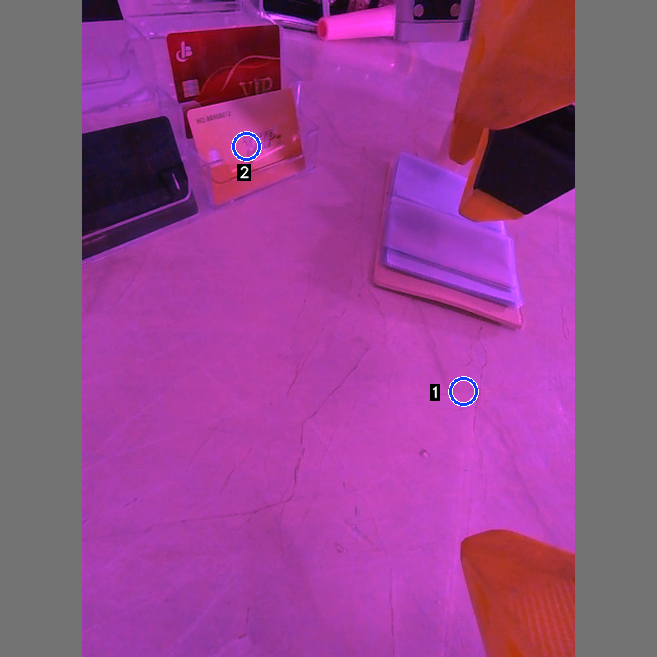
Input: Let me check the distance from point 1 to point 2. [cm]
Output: 20.3 centimetres
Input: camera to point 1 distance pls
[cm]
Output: 22.4 centimetres
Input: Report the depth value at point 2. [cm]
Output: 26.0 centimetres
